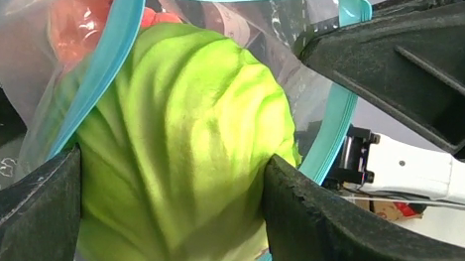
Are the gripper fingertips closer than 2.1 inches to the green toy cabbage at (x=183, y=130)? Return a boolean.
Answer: true
